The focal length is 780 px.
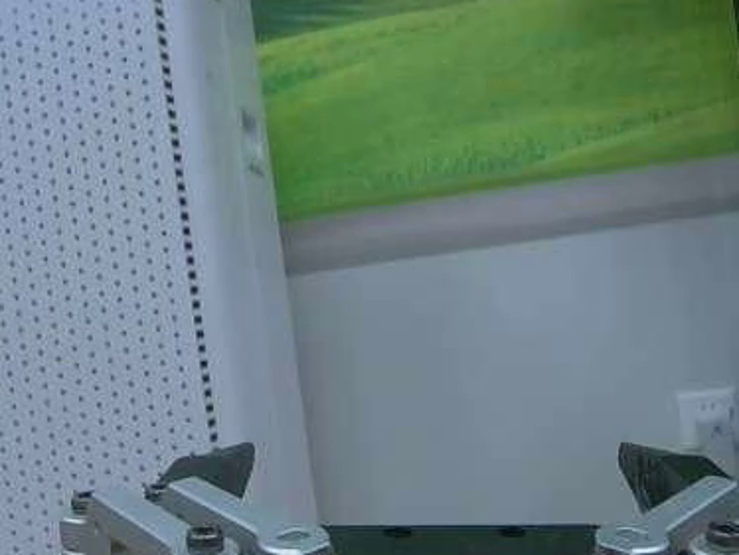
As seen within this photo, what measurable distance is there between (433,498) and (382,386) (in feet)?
0.619

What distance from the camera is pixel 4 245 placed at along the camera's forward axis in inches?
29.67

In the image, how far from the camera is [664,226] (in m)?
1.135

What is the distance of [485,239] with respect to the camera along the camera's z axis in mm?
1170

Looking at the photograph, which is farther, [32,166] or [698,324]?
[698,324]

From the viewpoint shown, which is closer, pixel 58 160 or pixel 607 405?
pixel 58 160

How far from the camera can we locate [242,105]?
90.0cm

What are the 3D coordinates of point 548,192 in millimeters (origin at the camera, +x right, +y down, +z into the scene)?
(267, -126, 1157)

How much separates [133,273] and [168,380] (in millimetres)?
105

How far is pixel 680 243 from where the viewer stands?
113.3 centimetres

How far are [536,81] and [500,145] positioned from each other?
0.355 ft

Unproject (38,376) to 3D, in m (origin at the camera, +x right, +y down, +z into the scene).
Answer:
(-0.315, 0.094, 0.750)

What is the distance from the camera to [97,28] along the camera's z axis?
0.740m

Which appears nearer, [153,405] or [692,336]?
[153,405]

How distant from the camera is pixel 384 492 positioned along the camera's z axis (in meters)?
1.194

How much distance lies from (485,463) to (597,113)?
1.810 feet

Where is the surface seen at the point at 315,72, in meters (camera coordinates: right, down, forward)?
(-0.083, -0.315, 1.202)

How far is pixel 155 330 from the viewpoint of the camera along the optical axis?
73.6 cm

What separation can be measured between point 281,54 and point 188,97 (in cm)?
49.8

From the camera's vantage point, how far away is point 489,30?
1167 millimetres

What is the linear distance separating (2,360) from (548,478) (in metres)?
0.775
